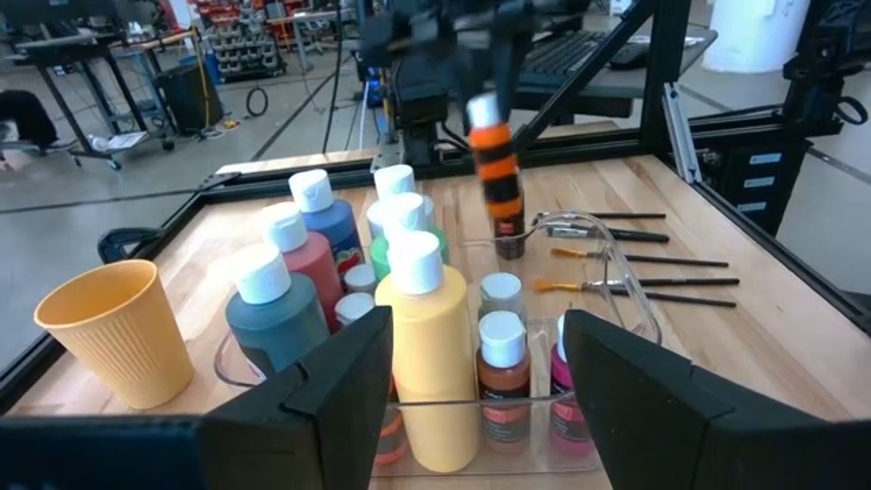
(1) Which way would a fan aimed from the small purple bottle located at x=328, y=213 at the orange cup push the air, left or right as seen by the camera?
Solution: left
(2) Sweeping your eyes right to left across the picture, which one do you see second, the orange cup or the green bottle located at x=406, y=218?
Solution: the orange cup
